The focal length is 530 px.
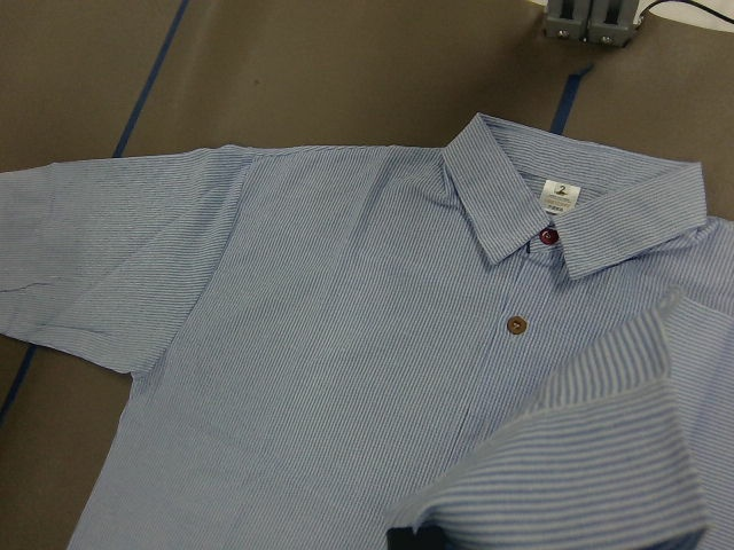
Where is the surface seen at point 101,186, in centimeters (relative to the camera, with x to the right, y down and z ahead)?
(-26.3, -8.6, 52.3)

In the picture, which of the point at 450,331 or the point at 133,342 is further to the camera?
the point at 133,342

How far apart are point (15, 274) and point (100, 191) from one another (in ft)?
0.396

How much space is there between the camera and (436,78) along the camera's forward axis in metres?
0.451

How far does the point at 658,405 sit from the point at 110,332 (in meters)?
0.445

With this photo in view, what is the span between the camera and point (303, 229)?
0.452m

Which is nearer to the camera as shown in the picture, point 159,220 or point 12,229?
point 159,220

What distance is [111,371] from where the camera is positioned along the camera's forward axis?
473 mm

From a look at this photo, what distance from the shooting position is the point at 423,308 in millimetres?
409

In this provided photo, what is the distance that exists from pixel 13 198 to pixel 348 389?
1.361ft

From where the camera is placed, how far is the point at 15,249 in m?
0.535

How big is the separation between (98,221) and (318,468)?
1.045ft

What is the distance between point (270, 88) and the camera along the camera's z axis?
1.627 feet

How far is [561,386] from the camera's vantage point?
0.207 metres

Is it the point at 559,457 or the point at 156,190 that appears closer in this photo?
the point at 559,457

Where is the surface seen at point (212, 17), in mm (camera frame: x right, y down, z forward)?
(-157, -258, 535)

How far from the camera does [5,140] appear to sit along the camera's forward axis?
0.574 m

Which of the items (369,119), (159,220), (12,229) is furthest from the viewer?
(12,229)

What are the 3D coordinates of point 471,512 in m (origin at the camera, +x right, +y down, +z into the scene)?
(0.033, 0.076, 0.169)

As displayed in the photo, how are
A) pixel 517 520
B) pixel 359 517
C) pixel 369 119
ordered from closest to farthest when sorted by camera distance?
pixel 517 520
pixel 359 517
pixel 369 119

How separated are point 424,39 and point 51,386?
0.461 metres

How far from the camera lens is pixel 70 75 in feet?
1.869

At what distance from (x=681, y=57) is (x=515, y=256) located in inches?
7.71
